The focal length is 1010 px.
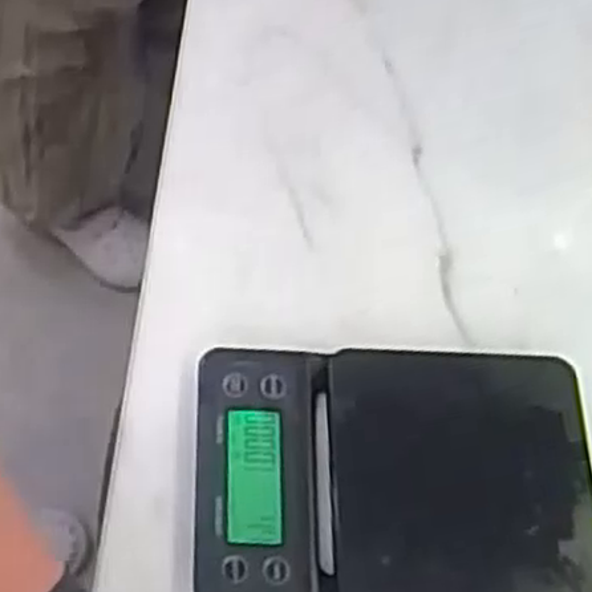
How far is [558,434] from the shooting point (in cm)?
52.7

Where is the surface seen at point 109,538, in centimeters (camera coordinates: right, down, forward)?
(-8.8, 11.3, 48.0)

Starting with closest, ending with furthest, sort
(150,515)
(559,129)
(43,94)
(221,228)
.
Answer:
(150,515), (221,228), (559,129), (43,94)

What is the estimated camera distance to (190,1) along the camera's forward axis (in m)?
0.634

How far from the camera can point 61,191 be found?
137.2 centimetres

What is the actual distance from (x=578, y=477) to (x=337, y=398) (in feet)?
0.392

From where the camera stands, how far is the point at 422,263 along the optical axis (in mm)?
585

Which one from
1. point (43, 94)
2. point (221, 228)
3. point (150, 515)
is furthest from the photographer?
point (43, 94)

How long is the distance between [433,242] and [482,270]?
0.031 meters

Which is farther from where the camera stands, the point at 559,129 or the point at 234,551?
the point at 559,129

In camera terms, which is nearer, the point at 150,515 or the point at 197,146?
the point at 150,515

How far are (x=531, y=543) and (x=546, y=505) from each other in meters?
0.020

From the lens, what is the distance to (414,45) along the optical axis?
63.9 cm

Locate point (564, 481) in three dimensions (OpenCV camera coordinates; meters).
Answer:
(0.128, 0.088, 0.517)

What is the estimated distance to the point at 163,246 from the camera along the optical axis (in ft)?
1.821

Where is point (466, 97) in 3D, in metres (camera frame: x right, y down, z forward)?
(0.104, -0.122, 0.629)

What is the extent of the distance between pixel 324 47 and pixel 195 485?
289mm

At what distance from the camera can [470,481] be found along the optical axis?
0.511 m

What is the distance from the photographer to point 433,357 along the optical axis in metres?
0.540

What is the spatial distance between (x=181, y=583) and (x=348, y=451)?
0.104m

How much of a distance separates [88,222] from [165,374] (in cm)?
101.0

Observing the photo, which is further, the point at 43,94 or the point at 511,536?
the point at 43,94

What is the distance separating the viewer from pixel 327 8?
650 mm
